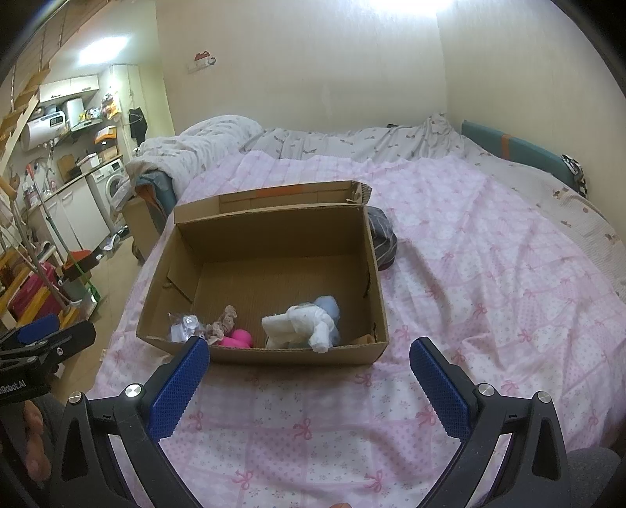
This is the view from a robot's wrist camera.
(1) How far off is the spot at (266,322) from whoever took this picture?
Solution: 0.242 metres
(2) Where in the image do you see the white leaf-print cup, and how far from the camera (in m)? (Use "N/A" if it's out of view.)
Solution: N/A
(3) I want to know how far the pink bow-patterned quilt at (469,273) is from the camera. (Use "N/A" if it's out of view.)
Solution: 0.342 metres
